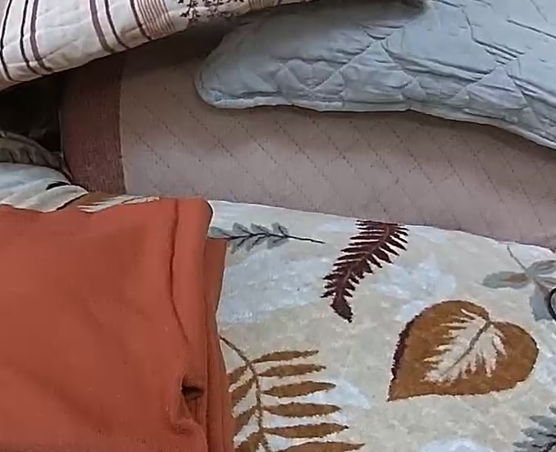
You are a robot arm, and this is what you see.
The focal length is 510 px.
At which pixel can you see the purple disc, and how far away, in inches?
I can't answer that: there isn't a purple disc in the photo.

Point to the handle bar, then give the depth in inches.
This photo doesn't show any handle bar.

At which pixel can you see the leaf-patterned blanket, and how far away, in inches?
x=460, y=449, 11.8 in

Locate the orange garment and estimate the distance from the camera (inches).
x=65, y=351, 11.3 in

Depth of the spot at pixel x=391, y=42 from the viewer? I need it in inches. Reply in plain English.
19.4 in.

